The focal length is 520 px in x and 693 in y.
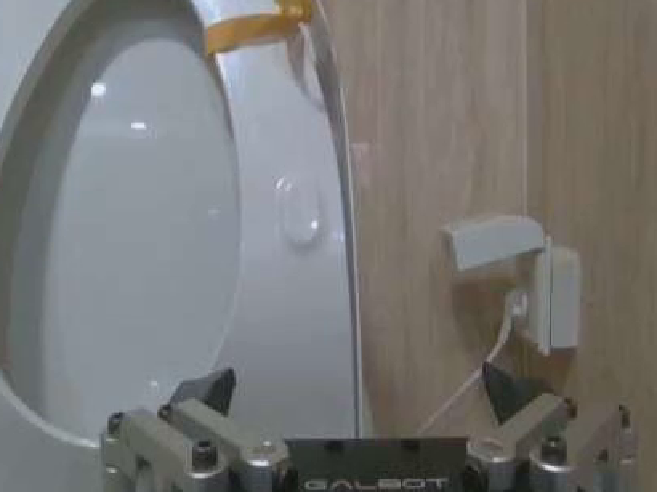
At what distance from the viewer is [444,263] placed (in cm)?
70.0

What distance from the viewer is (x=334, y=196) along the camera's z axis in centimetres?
39.7

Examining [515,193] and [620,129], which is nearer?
[620,129]

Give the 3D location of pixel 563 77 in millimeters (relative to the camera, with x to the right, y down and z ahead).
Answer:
(297, -160, 638)

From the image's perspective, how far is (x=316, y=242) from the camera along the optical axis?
0.389 meters

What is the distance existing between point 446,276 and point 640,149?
27.7 centimetres

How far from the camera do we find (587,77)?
1.910ft

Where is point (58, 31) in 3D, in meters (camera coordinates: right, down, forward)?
(-0.232, -0.139, 0.445)

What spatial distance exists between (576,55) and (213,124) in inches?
17.10

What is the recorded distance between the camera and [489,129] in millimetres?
705

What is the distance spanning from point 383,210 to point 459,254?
12.9cm

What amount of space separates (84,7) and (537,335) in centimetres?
55.8

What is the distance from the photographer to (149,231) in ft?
1.515

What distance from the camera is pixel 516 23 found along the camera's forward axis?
0.712 m

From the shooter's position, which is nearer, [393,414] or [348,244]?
[348,244]

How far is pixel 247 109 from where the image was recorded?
41.5cm

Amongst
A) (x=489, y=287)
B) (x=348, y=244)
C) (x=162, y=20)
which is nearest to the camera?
(x=348, y=244)

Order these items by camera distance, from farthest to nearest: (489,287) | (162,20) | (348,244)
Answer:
(489,287), (162,20), (348,244)

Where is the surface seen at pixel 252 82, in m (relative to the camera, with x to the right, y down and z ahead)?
(-0.061, -0.101, 0.420)

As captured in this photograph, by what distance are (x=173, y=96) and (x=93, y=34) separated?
8.2 centimetres

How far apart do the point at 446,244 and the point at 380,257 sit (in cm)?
9.2

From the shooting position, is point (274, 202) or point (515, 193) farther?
point (515, 193)

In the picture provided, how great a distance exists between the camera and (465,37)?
2.332 ft
